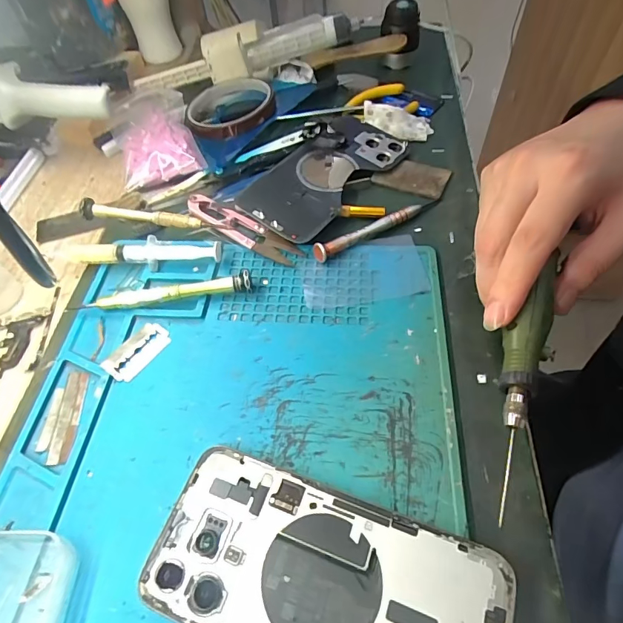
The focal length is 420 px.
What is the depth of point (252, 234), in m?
0.310
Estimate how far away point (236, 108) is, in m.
0.394
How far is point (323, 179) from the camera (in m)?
0.336
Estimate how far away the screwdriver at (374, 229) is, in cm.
31.3
